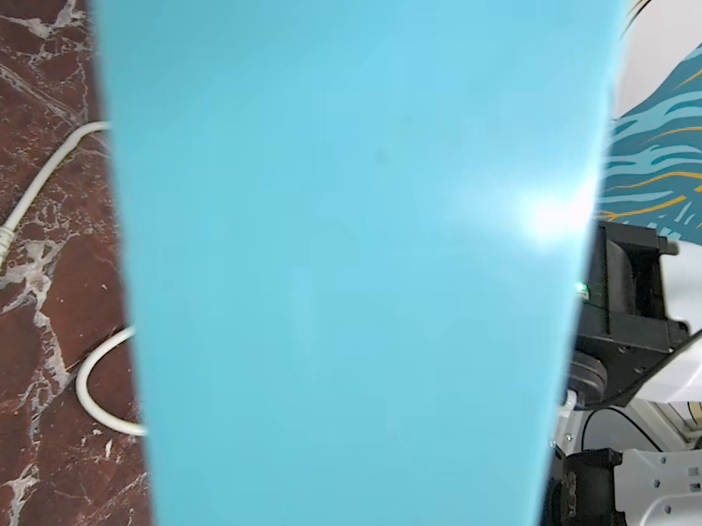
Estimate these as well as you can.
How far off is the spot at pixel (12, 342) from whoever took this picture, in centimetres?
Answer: roughly 37.5 centimetres
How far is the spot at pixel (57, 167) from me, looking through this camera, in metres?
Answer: roughly 0.431 metres
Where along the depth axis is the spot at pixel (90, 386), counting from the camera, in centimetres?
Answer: roughly 39.4 centimetres
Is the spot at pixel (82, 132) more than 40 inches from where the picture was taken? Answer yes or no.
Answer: no
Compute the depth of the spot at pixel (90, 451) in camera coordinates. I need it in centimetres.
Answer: roughly 38.0 centimetres
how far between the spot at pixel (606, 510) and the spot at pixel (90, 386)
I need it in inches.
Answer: roughly 16.7 inches
